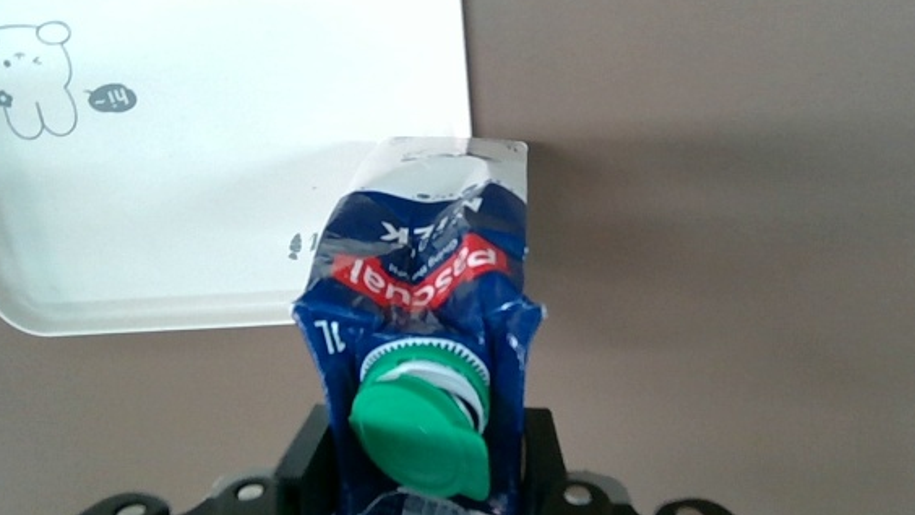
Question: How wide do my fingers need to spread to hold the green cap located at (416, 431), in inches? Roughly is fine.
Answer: around 1 inch

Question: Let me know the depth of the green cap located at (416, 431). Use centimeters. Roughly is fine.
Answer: around 13 centimeters

